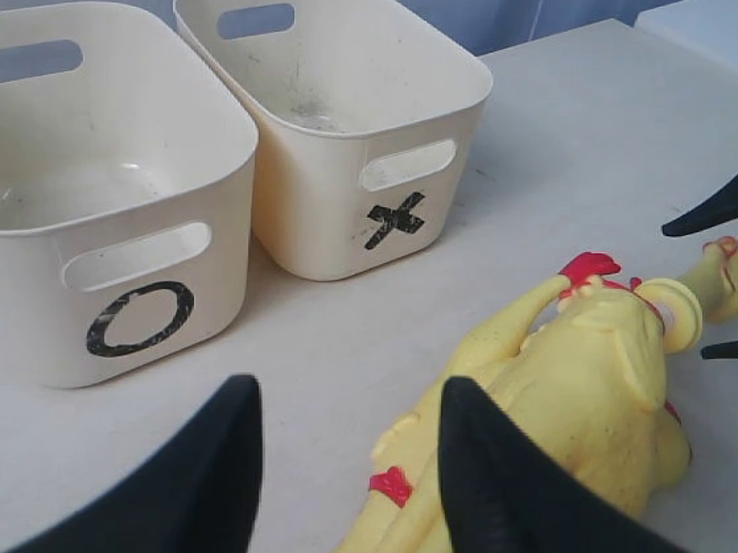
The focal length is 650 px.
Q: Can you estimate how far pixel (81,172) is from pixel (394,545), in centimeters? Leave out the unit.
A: 42.9
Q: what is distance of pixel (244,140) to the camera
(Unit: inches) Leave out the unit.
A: 15.4
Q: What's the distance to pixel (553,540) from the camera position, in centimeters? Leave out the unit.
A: 7.1
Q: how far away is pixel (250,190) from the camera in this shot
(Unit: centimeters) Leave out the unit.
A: 38.3
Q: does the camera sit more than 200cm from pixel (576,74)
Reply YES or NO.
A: NO
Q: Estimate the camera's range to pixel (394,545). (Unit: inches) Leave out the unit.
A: 10.5
